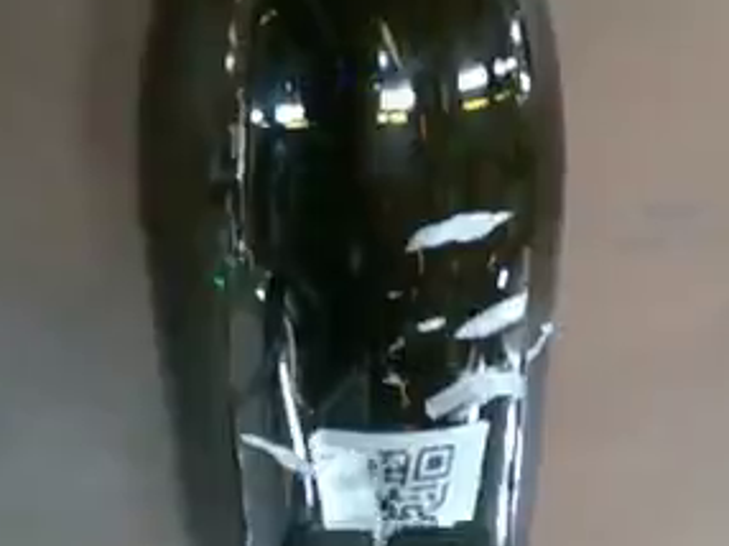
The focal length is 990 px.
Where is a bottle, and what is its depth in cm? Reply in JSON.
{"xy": [350, 139], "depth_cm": 16.1}
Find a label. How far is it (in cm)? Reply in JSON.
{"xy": [406, 478], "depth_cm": 18.6}
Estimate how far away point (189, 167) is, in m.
0.171
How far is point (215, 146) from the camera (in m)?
0.166
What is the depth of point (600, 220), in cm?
28.6
